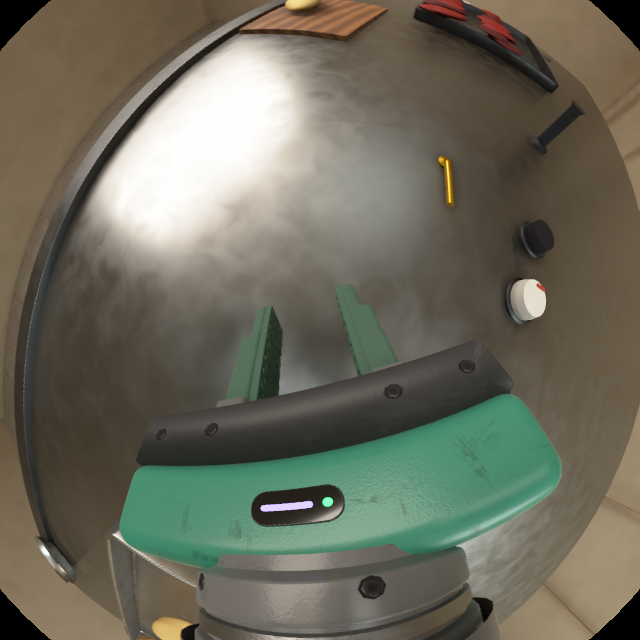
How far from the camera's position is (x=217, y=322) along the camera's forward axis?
299mm

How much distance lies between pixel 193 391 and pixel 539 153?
82.5cm

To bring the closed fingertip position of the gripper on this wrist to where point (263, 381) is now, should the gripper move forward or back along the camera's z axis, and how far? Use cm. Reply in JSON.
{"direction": "back", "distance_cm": 5.4}

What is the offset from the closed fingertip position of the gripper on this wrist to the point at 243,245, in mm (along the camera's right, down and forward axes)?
(-91, -90, 153)

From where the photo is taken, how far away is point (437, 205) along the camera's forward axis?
31.2cm

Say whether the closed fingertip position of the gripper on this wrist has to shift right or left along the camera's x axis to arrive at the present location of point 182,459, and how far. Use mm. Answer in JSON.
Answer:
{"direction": "left", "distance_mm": 30}

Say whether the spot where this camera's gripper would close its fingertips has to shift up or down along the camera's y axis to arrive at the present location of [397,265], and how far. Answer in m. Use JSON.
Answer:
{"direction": "up", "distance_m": 0.063}

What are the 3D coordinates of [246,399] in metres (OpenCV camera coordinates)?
(-0.026, 0.028, 0.084)

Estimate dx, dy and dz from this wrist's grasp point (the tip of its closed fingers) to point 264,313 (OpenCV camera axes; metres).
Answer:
(-0.024, 0.003, -0.012)

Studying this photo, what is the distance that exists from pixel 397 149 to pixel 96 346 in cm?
57.5

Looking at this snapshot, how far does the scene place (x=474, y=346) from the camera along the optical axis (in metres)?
0.06

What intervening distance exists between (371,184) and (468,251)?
0.549 feet

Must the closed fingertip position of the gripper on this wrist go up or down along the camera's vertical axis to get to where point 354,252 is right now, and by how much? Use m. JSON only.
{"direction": "up", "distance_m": 0.078}

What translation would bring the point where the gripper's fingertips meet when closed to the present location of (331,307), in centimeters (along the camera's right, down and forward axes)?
(2.1, -0.9, 14.8)

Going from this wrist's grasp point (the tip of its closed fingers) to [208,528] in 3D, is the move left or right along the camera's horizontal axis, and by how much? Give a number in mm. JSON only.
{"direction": "left", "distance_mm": 16}

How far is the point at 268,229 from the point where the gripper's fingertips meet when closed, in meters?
0.20

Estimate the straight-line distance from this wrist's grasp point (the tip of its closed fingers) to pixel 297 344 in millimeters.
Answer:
150

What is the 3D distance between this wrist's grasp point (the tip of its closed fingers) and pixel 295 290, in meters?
0.15

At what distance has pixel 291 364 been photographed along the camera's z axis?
0.30 metres

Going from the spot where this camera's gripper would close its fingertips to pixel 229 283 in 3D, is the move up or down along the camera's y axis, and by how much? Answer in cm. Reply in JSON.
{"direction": "up", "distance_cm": 4.0}
